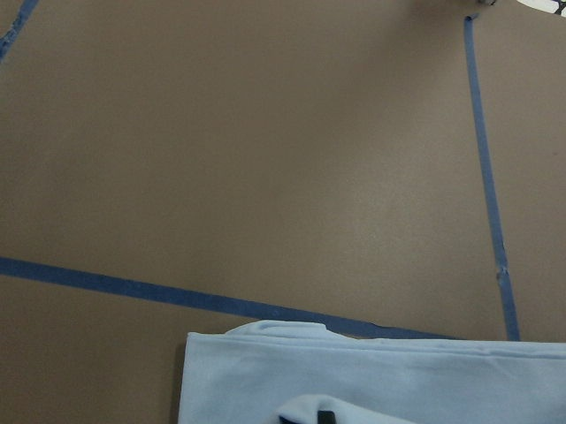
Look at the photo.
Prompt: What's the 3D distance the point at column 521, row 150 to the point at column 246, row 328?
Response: 29.4 centimeters

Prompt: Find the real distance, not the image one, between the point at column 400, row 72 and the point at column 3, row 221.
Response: 34.0 centimeters

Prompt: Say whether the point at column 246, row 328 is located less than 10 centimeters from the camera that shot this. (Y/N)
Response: N

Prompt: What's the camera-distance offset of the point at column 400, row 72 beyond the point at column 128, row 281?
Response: 13.2 centimeters

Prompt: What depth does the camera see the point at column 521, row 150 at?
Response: 37.0 centimeters

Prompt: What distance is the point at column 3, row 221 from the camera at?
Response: 25.5 centimeters

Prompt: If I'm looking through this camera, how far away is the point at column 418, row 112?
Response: 36.6 centimeters

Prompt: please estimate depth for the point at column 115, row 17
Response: 34.8 centimeters

